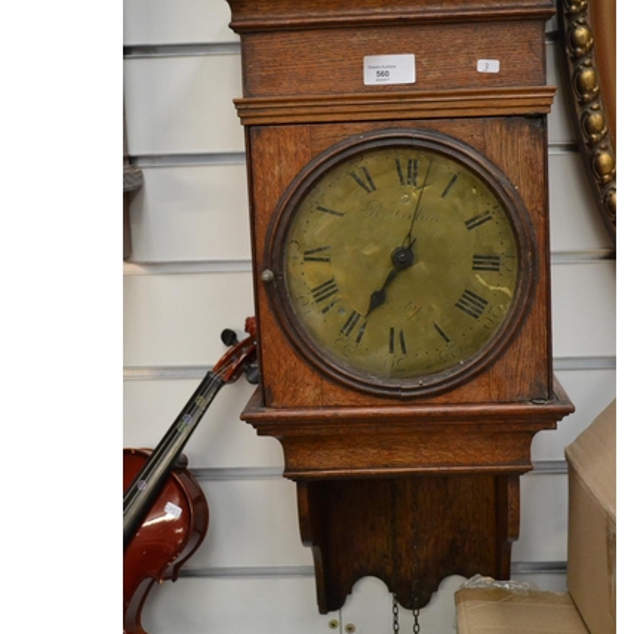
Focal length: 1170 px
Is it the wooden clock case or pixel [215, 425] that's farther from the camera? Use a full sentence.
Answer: In terms of distance to the camera, between the wooden clock case and pixel [215, 425] the larger belongs to pixel [215, 425].
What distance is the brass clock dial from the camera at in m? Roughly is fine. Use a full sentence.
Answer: The camera sees the brass clock dial at a depth of 1.03 m.
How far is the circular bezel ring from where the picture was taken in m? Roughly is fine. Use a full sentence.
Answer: The distance from the camera to the circular bezel ring is 1.05 m.
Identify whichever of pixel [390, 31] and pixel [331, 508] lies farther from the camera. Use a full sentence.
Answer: Between pixel [390, 31] and pixel [331, 508], the more distant from the lens is pixel [331, 508].
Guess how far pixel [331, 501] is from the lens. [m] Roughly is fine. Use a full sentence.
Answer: By my estimate, pixel [331, 501] is 1.25 m from the camera.
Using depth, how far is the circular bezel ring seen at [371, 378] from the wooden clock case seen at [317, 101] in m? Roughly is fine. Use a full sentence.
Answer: As the crow flies, the circular bezel ring seen at [371, 378] to the wooden clock case seen at [317, 101] is 0.25 m.
